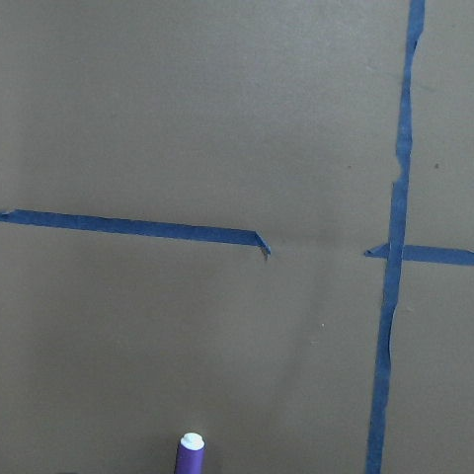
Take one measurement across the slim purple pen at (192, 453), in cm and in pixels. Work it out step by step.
Actual size ≈ 1.7 cm
Edge pixels: (177, 452), (203, 455)
Apparent size = √((203 - 177)² + (455 - 452)²) = 26 px
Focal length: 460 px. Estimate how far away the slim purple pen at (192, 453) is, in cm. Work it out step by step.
Depth = focal length × actual size / apparent size = 460 × 1.7 / 26 = 30.1 cm
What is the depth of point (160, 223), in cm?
31.4
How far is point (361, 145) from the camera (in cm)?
30.4
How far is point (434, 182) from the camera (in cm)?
29.9
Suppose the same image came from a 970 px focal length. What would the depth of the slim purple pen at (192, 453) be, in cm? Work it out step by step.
Depth = focal length × actual size / apparent size = 970 × 1.7 / 26 = 63.4 cm
